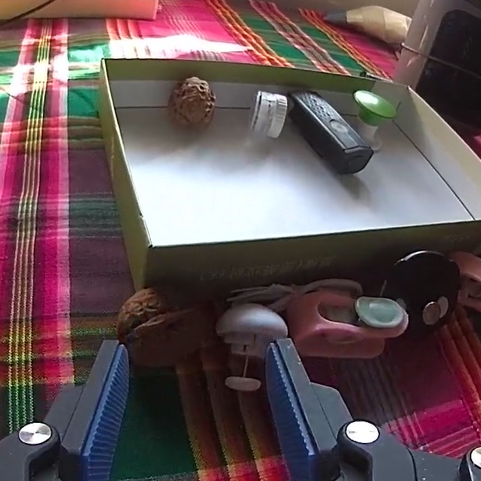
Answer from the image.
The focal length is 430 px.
Q: How wide is the walnut at pixel (x=193, y=98) where the fingers would close on it?
A: 26 mm.
